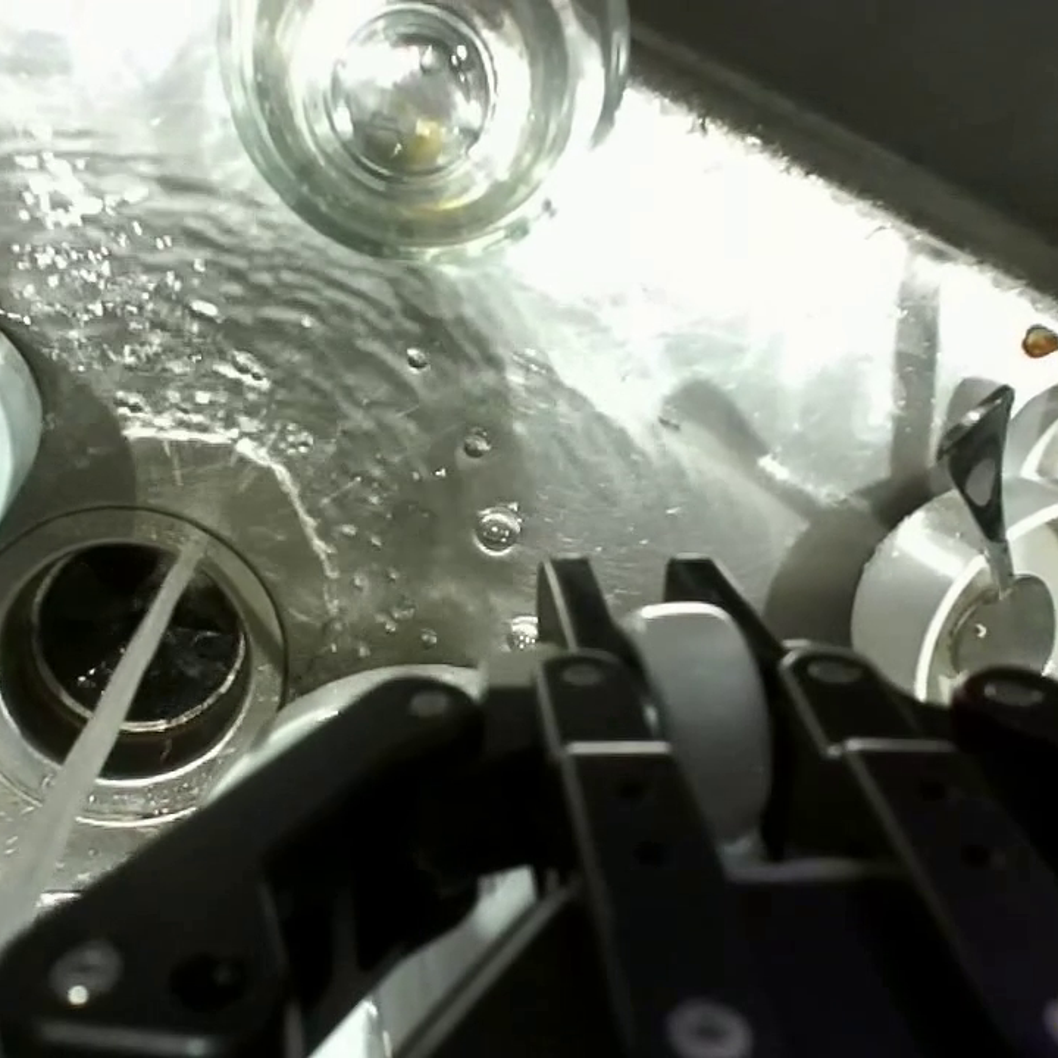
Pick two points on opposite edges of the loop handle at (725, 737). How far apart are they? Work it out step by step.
Physical size ≈ 3.2 cm
Opposite edges: (675, 601), (759, 826)
Apparent size = √((759 - 675)² + (826 - 601)²) = 240 px
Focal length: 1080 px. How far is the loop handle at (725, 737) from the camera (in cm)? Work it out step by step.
Distance = focal length · physical size / apparent size = 1080 · 3.2 / 240 = 14.4 cm
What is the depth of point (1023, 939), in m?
0.077
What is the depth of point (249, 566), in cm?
38.0
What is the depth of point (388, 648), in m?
0.390
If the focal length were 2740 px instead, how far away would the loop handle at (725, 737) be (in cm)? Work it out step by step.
Distance = focal length · physical size / apparent size = 2740 · 3.2 / 240 = 36.5 cm
